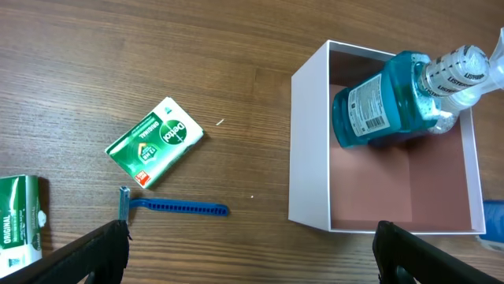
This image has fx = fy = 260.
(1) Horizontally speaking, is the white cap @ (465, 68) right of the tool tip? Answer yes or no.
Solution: Yes.
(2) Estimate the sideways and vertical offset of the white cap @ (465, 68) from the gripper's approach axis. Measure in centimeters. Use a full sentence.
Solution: To center the white cap @ (465, 68) on the tool axis, the gripper moves 15.6 centimeters to the right and 4.0 centimeters up.
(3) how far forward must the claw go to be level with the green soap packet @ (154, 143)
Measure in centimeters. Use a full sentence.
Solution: The forward distance from the fingertips along the gripper's pointing direction to the green soap packet @ (154, 143) is 16.6 centimeters.
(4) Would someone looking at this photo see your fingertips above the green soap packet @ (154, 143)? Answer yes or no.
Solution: No.
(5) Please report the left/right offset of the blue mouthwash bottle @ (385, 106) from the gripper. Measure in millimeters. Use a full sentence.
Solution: Measured sideways from the fingers, the position of the blue mouthwash bottle @ (385, 106) is 134 millimeters to the right.
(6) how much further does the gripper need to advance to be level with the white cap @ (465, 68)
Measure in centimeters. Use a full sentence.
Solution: Counting only the direction the gripper points, the white cap @ (465, 68) is ahead of the jaw tips by 12.0 centimeters.
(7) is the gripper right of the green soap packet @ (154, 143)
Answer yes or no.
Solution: Yes.
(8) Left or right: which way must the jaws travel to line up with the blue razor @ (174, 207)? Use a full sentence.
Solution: Compared with the jaws, the blue razor @ (174, 207) is off to the left.
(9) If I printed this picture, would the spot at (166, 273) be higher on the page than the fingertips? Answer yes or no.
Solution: No.
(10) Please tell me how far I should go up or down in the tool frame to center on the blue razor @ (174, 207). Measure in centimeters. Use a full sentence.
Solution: The TCP, moving up or down in the gripper's frame to center on the blue razor @ (174, 207), needs to go 11.4 centimeters down.
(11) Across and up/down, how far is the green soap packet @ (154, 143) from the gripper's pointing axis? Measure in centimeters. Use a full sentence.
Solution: The alignment correction needed for the green soap packet @ (154, 143) in the gripper's frame is 10.0 centimeters to the left and 4.4 centimeters down.
